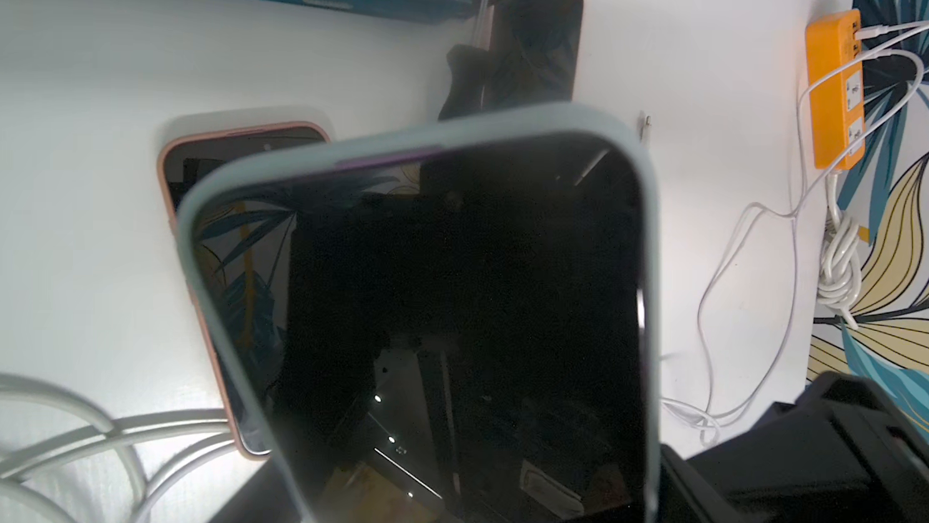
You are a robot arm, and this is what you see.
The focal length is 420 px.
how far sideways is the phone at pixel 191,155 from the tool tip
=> It's 4.9 in to the left.
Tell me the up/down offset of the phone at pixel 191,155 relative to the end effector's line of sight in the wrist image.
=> 1.1 in up in the wrist view.
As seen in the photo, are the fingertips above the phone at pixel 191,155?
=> No.
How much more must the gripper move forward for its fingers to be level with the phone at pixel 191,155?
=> 4.7 in or so.
